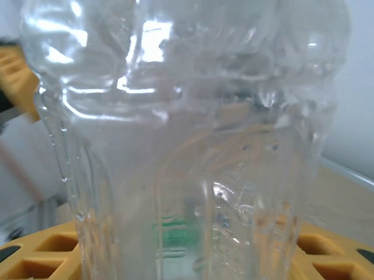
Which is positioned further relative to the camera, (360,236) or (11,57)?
(360,236)

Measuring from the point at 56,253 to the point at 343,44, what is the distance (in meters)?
0.701

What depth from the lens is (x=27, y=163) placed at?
2.270ft

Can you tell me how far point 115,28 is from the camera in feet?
0.626

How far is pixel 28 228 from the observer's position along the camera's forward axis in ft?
2.192

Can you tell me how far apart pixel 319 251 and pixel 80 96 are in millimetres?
185

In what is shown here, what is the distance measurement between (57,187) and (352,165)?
93.3cm

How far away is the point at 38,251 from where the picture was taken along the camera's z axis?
0.062 meters

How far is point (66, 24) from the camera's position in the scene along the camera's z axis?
0.193 metres

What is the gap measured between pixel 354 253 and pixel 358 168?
29.92 inches

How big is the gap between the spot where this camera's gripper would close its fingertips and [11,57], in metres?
0.169

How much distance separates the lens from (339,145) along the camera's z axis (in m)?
0.687

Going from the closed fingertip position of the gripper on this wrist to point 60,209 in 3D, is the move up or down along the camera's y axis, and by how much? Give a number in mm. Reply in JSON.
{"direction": "down", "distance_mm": 188}

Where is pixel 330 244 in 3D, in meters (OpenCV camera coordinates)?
(0.042, 0.030, 0.065)

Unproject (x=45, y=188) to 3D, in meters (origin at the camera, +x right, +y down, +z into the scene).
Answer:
(-0.460, 0.165, 0.749)

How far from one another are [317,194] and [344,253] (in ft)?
1.929

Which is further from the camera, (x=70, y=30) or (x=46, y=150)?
(x=46, y=150)

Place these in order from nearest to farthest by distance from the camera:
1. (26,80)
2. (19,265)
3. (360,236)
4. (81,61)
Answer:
(19,265), (26,80), (81,61), (360,236)

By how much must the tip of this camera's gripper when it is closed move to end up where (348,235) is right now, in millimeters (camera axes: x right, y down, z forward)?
(334, 166, 375)

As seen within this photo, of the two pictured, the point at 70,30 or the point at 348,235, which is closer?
the point at 70,30

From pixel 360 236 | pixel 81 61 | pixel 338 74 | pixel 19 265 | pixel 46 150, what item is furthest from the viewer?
pixel 46 150

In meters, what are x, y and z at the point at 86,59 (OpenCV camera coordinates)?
(-0.082, -0.066, 0.189)

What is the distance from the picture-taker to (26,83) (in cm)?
15.0

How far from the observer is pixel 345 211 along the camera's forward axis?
512mm

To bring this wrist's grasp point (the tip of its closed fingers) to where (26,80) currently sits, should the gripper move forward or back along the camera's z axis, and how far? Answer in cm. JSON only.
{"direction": "forward", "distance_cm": 5.8}

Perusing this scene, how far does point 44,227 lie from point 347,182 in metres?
0.830

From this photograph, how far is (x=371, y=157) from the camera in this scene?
618 mm
